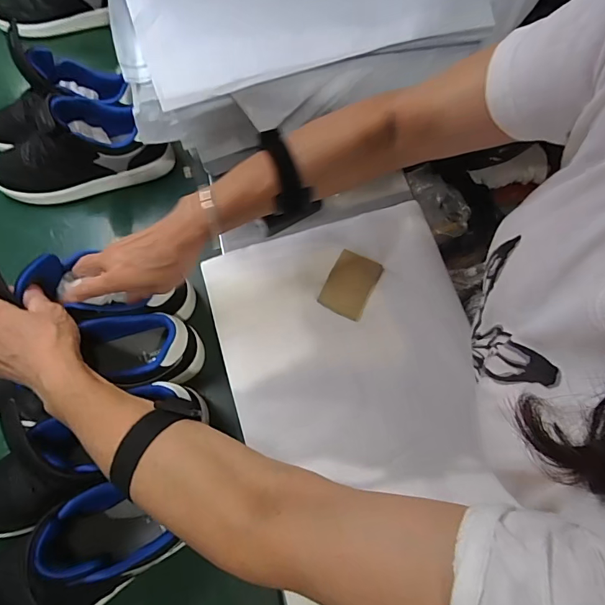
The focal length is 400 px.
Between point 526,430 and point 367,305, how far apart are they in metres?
0.297

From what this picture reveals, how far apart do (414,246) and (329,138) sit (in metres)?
0.206

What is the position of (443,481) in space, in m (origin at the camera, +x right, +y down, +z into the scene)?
(0.135, 0.172, 0.384)

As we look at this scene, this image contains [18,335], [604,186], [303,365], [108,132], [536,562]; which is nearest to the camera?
[536,562]

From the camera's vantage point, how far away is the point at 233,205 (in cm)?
35.7

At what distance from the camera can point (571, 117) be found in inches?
9.14

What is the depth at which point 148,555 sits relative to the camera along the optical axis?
0.336m

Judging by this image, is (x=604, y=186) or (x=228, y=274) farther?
(x=228, y=274)

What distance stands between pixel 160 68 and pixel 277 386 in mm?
346

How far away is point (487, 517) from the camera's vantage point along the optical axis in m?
0.177

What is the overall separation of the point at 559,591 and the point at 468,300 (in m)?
0.414

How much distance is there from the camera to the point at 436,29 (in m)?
0.446

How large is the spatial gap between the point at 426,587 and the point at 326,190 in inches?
12.05

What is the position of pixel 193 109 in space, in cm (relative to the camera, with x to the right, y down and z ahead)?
(-11.5, -20.4, 42.8)

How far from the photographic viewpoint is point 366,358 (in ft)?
1.456

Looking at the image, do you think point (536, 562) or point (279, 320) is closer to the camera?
point (536, 562)

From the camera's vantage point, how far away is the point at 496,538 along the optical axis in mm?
162

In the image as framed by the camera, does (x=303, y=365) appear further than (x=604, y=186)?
Yes

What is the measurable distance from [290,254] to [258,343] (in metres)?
0.119

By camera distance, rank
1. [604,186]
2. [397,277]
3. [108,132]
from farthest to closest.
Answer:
[108,132] > [397,277] > [604,186]

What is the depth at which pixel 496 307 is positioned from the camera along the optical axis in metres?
0.315

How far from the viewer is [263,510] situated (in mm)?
234

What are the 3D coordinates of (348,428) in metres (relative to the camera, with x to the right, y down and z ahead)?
(0.047, 0.129, 0.410)
